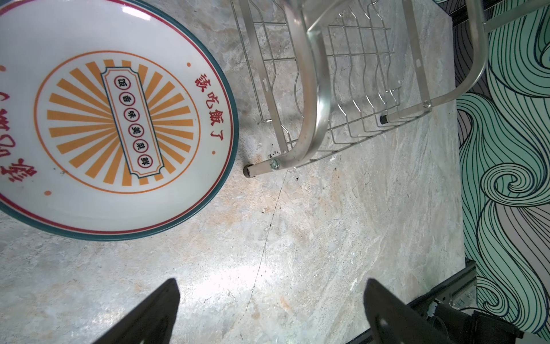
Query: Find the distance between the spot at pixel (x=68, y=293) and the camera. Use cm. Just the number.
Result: 16.1
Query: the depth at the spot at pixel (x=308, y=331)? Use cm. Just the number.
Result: 28.2
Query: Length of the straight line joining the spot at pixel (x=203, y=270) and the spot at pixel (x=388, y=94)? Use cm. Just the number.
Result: 45.4
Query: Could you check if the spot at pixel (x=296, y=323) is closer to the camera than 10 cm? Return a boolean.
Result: False
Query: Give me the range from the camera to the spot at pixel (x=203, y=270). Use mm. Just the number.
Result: 215
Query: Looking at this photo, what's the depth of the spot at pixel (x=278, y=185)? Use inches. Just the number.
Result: 10.5
